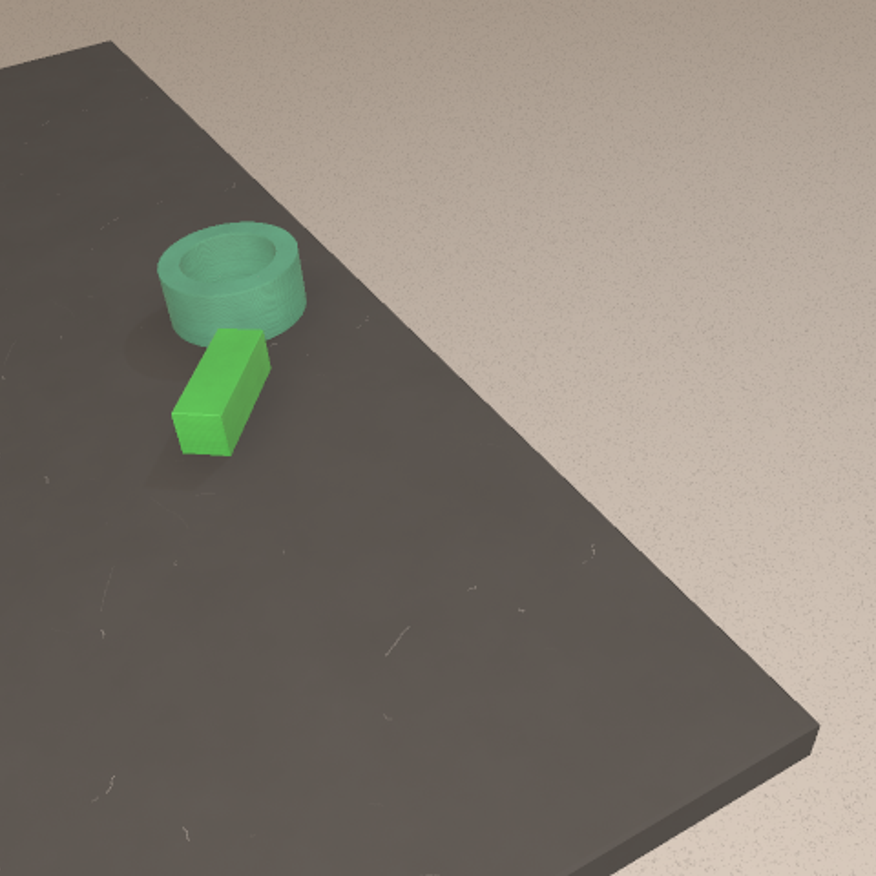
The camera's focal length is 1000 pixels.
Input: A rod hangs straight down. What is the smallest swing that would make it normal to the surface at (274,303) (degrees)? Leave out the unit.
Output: 90
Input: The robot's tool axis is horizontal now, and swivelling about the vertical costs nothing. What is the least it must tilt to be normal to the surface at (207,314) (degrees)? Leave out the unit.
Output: 0
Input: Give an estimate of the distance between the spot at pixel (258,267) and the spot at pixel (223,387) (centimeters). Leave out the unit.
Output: 19
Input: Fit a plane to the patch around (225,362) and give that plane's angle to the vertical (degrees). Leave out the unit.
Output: 90
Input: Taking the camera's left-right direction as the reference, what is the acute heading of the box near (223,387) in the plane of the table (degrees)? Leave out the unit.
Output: 81
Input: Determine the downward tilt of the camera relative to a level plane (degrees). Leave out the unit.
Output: 41
